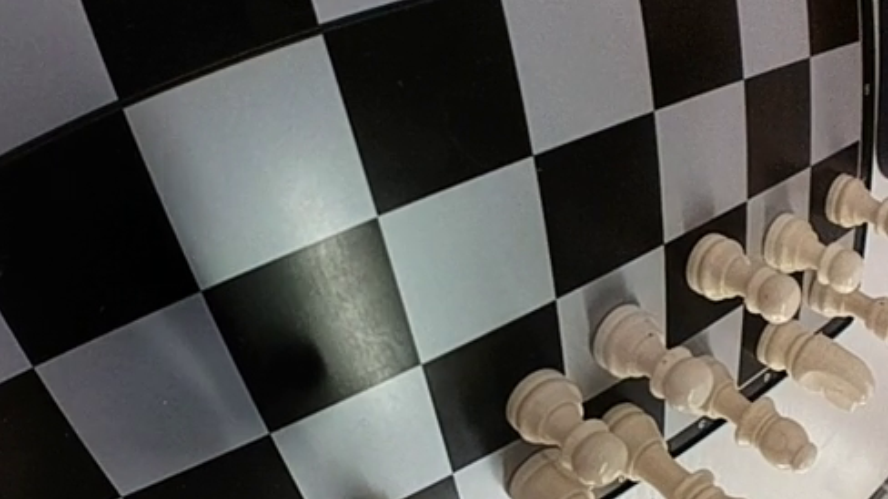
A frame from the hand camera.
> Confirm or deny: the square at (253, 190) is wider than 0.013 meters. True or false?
True.
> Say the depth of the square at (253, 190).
3.7 inches.
